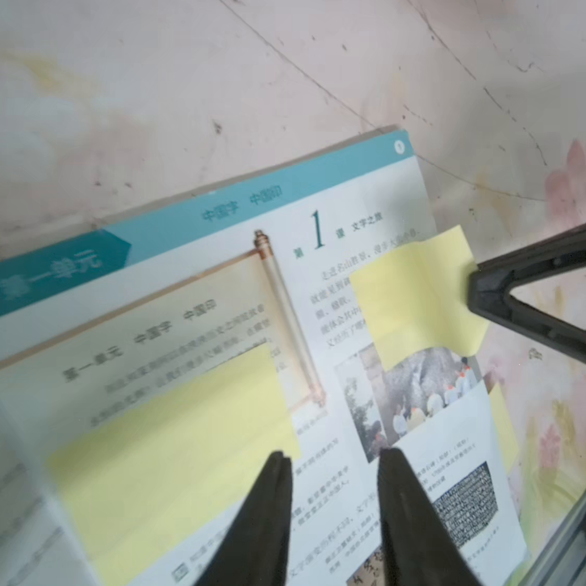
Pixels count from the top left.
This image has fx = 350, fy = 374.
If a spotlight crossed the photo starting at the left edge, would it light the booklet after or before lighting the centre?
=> Before.
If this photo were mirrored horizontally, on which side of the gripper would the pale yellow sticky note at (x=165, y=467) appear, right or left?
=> Right.
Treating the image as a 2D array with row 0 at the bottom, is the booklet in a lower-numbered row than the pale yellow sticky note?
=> No.
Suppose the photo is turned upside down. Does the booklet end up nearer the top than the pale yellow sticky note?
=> No.
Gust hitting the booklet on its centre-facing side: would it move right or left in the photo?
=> Left.
